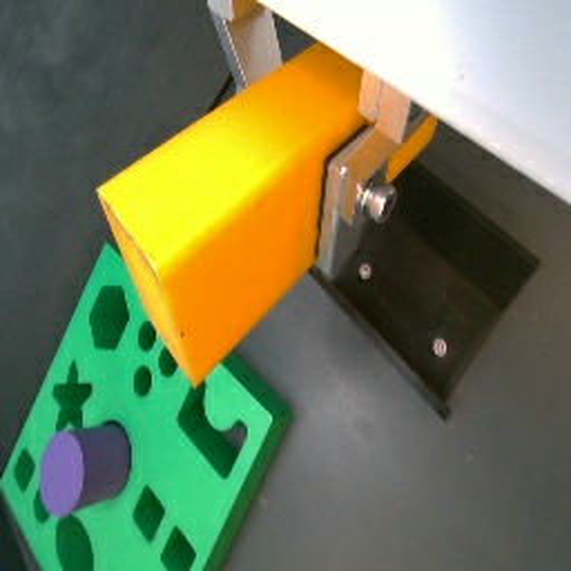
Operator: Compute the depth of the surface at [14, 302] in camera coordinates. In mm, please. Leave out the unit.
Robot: 389
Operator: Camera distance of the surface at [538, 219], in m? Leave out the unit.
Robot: 0.273
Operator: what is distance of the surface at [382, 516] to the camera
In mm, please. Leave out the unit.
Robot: 283
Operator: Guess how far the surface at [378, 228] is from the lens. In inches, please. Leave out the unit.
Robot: 12.2
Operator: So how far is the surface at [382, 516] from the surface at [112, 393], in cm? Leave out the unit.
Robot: 25.8
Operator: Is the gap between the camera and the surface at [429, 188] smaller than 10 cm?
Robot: nope
